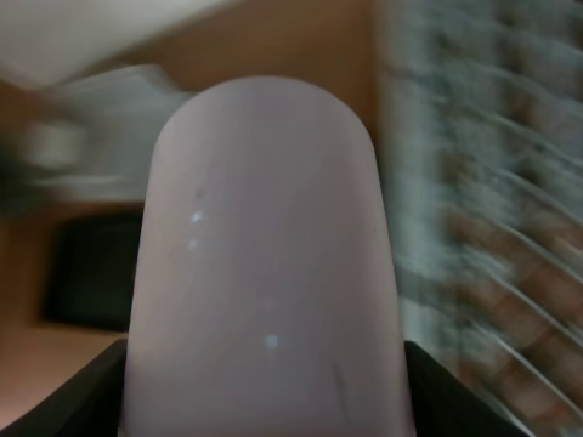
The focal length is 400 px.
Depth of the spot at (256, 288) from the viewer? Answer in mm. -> It's 71 millimetres away.
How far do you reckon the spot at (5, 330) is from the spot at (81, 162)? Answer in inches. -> I get 15.1 inches.
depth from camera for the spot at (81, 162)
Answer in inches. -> The depth is 30.4 inches.
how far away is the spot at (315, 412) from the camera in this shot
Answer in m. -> Somewhere near 0.066 metres.
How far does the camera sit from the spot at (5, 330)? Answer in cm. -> I'd say 75.5 centimetres.
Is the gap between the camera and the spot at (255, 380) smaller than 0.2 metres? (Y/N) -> Y
